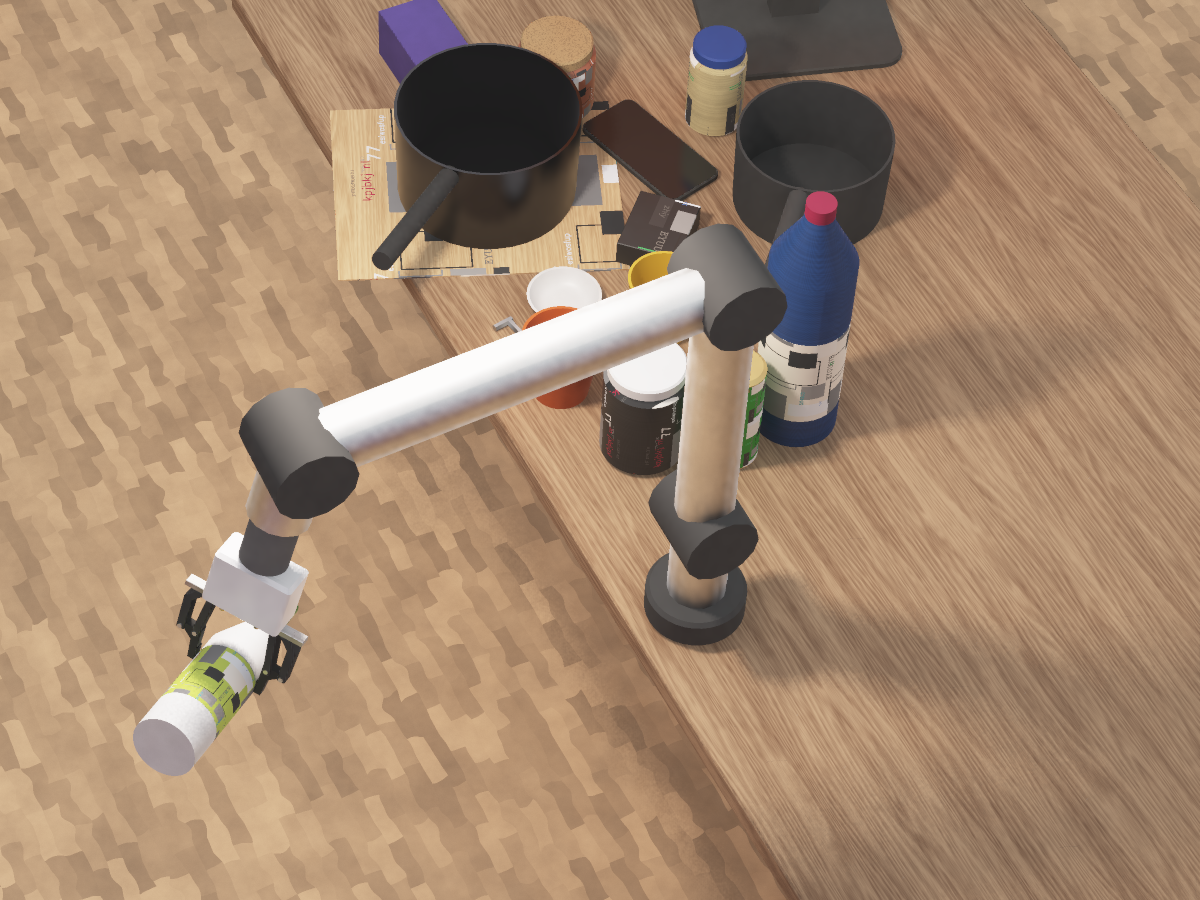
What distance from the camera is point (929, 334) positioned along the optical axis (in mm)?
3340

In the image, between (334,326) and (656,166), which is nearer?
(656,166)

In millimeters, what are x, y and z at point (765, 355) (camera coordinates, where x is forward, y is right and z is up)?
(3160, 165, 94)

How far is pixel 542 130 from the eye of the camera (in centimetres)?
349.1

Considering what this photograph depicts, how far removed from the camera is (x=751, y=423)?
10.360 ft

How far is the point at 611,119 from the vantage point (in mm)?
3512

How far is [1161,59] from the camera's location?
14.848 feet

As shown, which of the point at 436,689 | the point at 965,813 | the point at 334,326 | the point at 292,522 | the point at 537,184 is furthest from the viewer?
the point at 334,326

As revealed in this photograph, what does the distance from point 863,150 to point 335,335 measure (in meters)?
0.92

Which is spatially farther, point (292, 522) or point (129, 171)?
point (129, 171)

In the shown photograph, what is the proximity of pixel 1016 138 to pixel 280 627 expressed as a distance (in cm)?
118.5

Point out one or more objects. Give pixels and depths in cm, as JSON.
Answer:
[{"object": "bowl", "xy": [563, 289], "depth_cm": 335.4}, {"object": "phone", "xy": [650, 151], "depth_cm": 348.2}]

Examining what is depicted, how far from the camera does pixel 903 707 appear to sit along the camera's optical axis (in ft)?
9.95

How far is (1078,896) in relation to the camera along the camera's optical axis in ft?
9.53

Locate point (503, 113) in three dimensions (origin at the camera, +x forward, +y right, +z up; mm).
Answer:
(3499, -106, 370)

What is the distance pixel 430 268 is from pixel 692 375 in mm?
630

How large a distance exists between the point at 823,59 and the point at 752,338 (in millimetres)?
918

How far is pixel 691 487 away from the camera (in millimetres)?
2918
